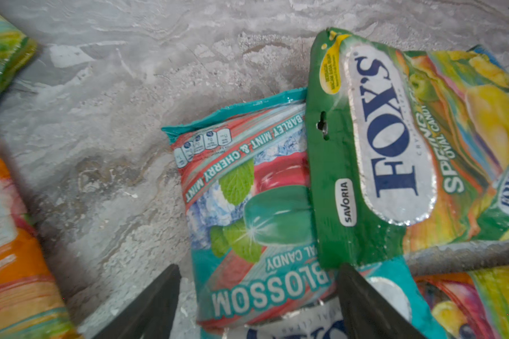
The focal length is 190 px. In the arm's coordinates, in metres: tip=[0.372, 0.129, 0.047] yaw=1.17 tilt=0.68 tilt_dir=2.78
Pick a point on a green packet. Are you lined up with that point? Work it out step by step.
Green packet: pixel (424, 133)
Going straight down, the gripper lands at: (255, 274)
Gap right in the picture ≈ 0.095 m
Gap up in the picture ≈ 0.067 m
Picture right, in the arm's axes = (cos(yaw), sin(yaw)) = (cos(1.17), sin(1.17)) = (0.390, 0.921)
Picture up, in the arm's axes = (-sin(yaw), cos(yaw)) = (-0.921, 0.390)
Move = gap right * picture right + gap up * picture up = 0.095 * (0.390, 0.921) + 0.067 * (-0.921, 0.390) = (-0.025, 0.114) m
New position = tip + move = (0.372, 0.129) + (-0.025, 0.114) = (0.347, 0.243) m
Length of the move = sqrt((-0.025)^2 + 0.114^2) = 0.117 m
Lined up (within 0.02 m)? 0.117 >= 0.02, so no
